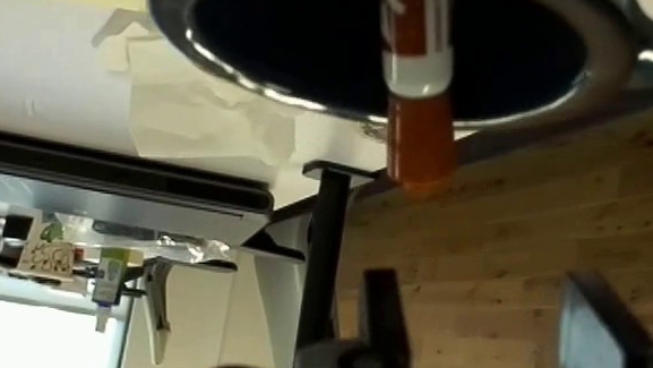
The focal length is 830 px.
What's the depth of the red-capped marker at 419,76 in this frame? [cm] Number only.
19.7

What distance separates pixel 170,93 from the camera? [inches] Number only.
19.4

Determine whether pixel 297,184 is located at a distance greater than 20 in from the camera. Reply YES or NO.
YES

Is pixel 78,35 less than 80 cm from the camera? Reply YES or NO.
YES

